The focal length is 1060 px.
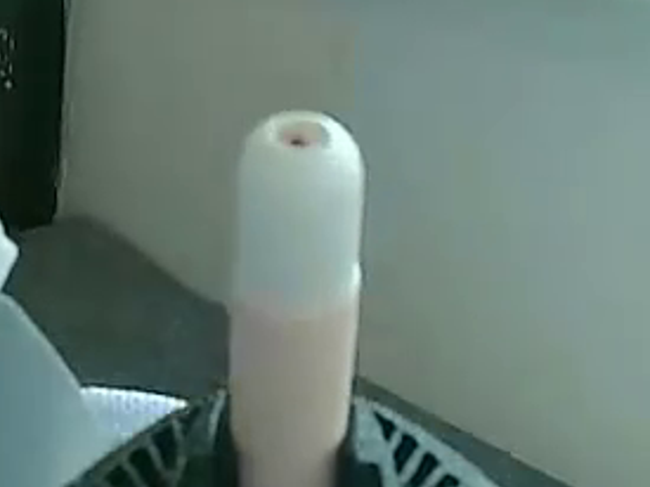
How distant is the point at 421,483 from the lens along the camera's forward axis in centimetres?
11.0

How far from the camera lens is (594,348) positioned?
0.497 metres

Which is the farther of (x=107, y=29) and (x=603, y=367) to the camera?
(x=107, y=29)

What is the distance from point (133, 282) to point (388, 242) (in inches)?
7.77

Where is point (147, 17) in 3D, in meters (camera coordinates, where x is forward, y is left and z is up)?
(0.670, 0.111, 0.142)

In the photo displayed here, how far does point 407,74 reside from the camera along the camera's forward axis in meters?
0.539

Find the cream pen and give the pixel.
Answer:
(289, 296)

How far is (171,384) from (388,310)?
0.402ft

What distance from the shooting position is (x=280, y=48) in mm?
597

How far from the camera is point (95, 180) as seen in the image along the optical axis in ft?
2.423

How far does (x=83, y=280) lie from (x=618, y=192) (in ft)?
1.164

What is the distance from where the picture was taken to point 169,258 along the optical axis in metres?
0.700

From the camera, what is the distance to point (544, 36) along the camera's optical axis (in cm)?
48.2

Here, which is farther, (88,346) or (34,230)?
(34,230)

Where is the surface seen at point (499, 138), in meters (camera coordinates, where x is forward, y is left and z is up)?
(0.509, -0.084, 0.051)

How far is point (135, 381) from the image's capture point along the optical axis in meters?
0.565

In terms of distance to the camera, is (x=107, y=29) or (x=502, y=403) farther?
(x=107, y=29)

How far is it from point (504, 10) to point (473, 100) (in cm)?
4.6
